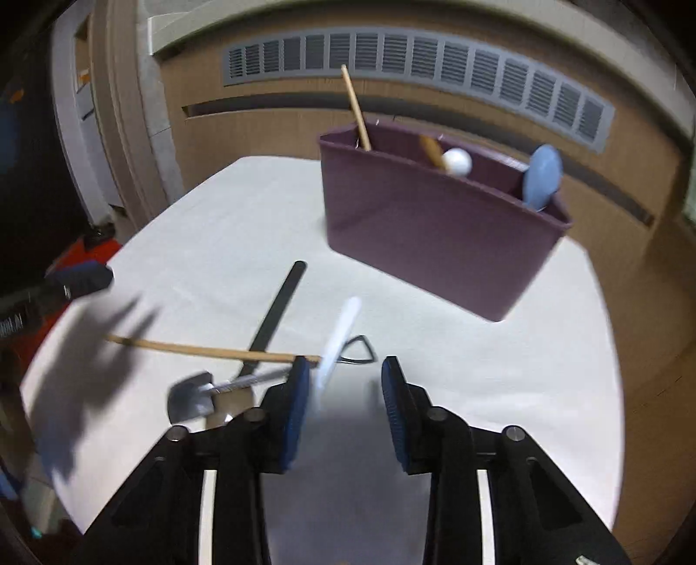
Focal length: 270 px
Depth reading at the loose chopstick located at (x=209, y=350)? Round it.

17 centimeters

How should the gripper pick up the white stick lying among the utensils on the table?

Close the fingers gently across its narrow width and lift straight up so the utensils around it aren't dragged along.

If I drew a straight line from the white utensil located at (x=339, y=334) to the spot at pixel (x=196, y=152), how long would it be? Round it.

54 centimeters

Along the viewing direction, how far away is the black-handled utensil located at (x=278, y=304)? Round it.

20 centimeters

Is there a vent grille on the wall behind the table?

Yes, there is.

Along the viewing direction, how far away is the white table located at (x=209, y=243)? Round it.

25 centimeters

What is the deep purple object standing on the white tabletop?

An open plastic bin

